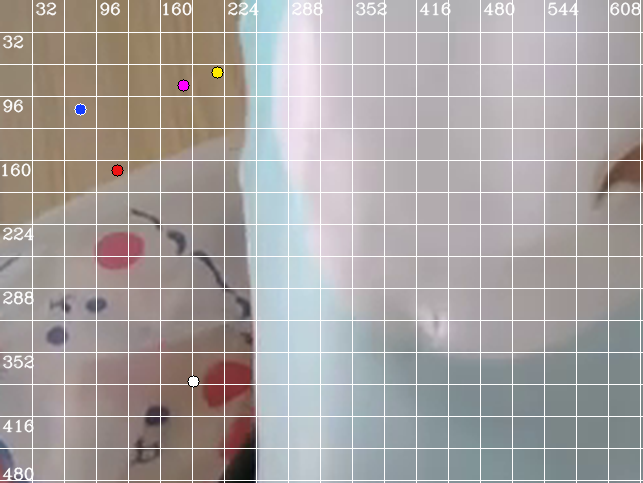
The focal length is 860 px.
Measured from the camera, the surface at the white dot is 9.0 inches away.
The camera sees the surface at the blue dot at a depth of 13.1 inches.
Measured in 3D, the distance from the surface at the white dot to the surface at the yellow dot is 5.7 inches.
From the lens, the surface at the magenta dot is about 13.1 inches away.
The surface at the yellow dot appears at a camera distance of 13.2 inches.
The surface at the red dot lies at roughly 12.2 inches from the camera.
